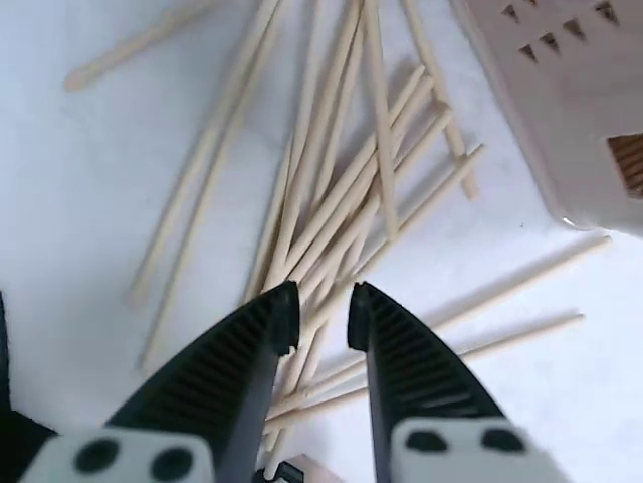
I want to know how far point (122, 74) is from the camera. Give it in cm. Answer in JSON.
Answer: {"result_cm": 19.9}
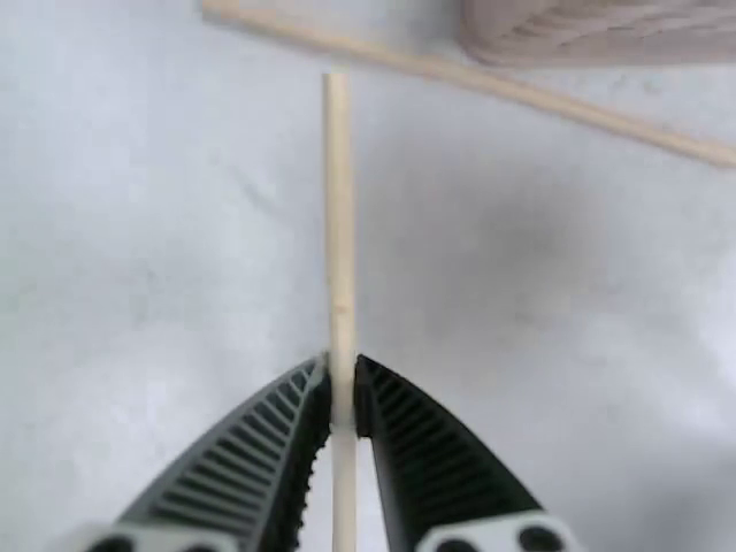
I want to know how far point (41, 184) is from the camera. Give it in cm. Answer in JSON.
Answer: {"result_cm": 19.5}
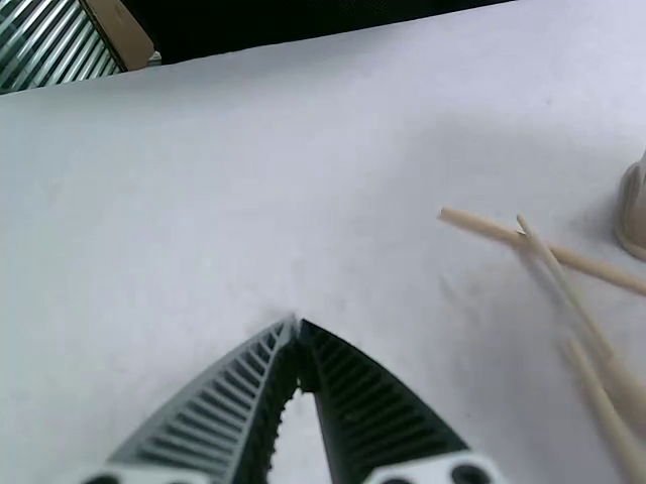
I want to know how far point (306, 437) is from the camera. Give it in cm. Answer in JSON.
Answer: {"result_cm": 19.4}
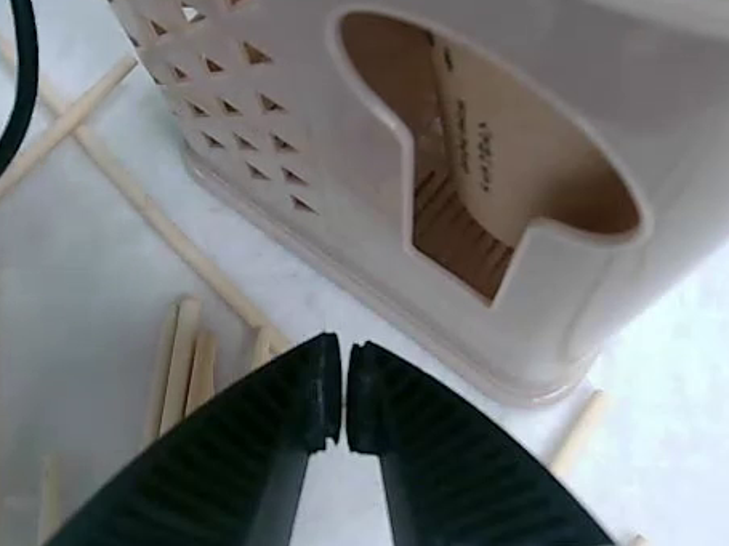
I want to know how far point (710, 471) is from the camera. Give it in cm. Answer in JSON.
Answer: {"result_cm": 19.9}
